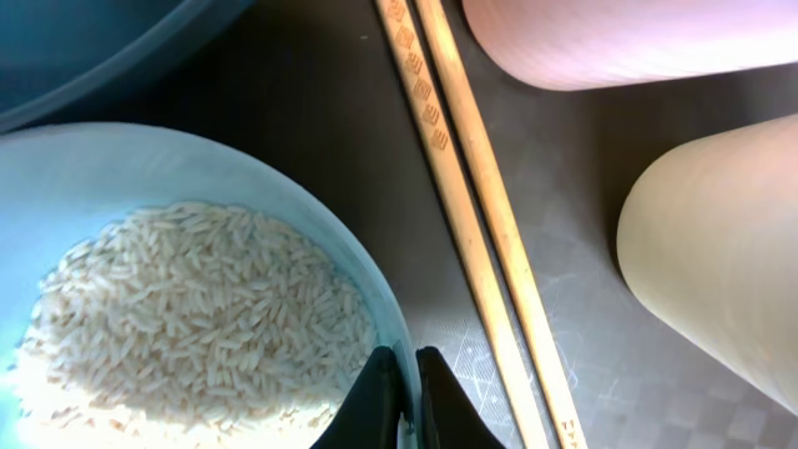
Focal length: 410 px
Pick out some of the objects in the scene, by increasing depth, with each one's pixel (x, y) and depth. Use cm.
white rice: [191, 324], 10.5 cm
wooden chopstick: [414, 71], 11.0 cm
wooden chopstick: [475, 144], 11.3 cm

